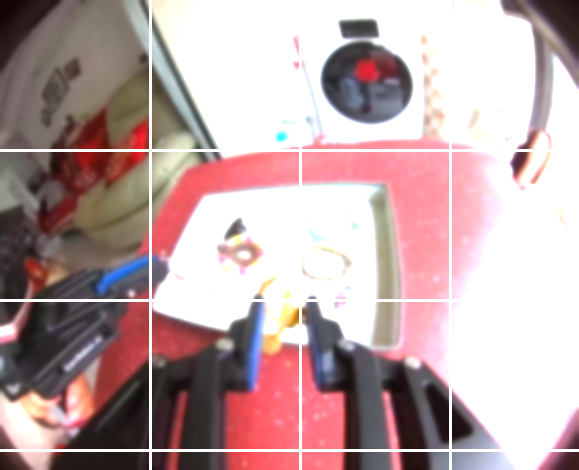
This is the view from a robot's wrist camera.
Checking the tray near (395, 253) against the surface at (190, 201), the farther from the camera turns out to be the surface at (190, 201).
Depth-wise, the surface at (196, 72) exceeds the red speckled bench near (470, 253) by 480 mm.
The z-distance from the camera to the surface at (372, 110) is 974 mm.
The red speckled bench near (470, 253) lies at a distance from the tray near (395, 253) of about 121 mm.
